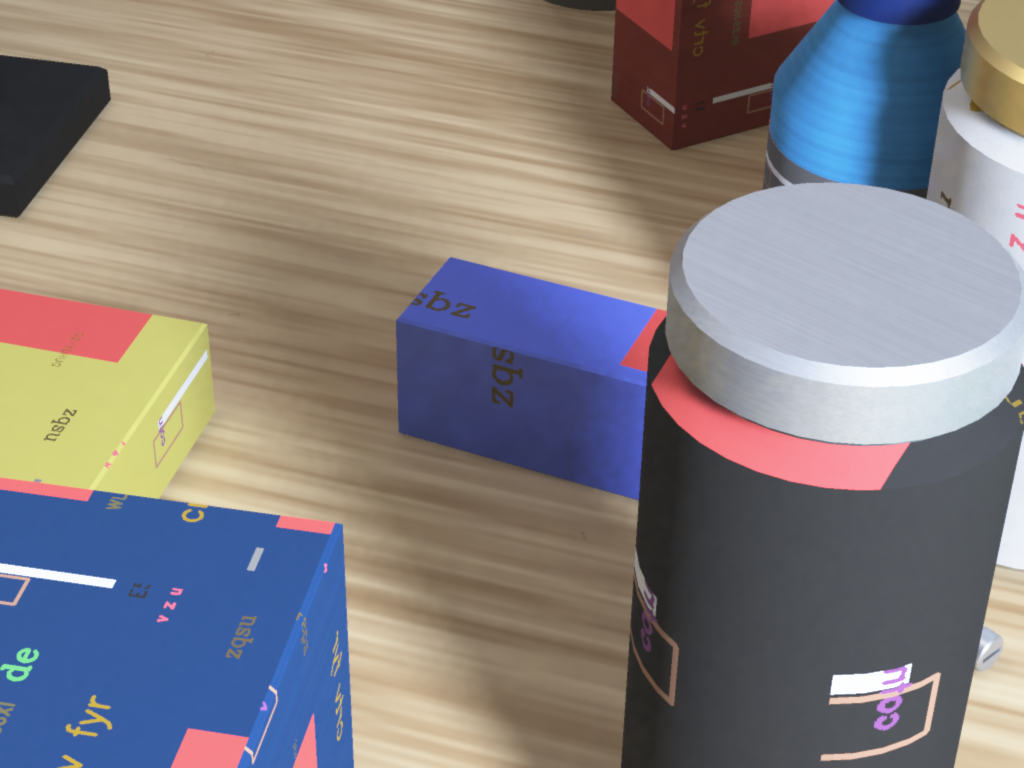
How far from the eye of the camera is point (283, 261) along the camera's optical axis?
1.956 ft

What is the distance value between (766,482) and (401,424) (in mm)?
222

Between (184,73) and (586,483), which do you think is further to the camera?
(184,73)

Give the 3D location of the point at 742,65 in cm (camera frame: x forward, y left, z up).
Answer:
(64.5, -7.3, 10.1)

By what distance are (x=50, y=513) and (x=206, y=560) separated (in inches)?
0.89

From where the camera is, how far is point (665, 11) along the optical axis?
629mm

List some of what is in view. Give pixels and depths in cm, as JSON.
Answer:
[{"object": "box", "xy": [527, 374], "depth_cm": 50.1}]

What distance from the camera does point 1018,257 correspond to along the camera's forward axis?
1.435 feet

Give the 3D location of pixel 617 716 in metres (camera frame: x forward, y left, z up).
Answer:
(0.450, -0.023, -0.074)

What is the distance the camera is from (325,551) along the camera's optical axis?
254mm

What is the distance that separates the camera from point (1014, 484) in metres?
0.47

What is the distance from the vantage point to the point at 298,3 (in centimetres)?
73.3

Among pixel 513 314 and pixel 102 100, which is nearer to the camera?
pixel 513 314

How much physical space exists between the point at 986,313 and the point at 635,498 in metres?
0.20

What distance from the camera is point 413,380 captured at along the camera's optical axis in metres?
0.52

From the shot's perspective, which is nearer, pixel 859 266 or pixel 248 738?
pixel 248 738

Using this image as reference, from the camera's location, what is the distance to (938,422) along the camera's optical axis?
12.28 inches

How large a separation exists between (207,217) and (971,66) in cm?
26.2
